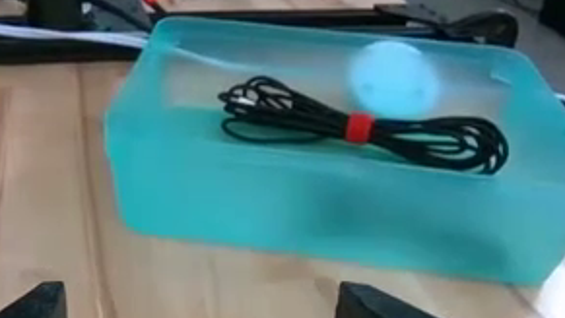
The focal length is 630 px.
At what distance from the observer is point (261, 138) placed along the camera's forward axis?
452 millimetres

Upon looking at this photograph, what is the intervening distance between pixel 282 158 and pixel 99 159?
0.146m

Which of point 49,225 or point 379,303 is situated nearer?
point 379,303

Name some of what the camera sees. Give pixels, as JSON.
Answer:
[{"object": "teal bin", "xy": [362, 154]}]

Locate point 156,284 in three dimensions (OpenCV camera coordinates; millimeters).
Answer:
(-63, 62, 310)

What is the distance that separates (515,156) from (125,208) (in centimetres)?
24.7

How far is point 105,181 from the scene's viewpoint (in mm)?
381

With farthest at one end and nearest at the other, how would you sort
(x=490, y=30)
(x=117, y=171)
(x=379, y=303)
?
(x=490, y=30) → (x=117, y=171) → (x=379, y=303)

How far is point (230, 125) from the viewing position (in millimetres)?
464

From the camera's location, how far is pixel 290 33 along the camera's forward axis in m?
0.496

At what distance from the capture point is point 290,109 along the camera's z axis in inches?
18.06

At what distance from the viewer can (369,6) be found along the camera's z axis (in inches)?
28.50

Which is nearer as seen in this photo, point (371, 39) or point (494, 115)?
point (494, 115)

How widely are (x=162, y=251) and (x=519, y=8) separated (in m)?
3.607

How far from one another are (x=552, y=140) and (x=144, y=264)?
0.235m

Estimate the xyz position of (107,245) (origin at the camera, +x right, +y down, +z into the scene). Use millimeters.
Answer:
(-94, 46, 329)

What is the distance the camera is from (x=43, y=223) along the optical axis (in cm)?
33.6

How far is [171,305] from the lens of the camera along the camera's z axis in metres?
0.298
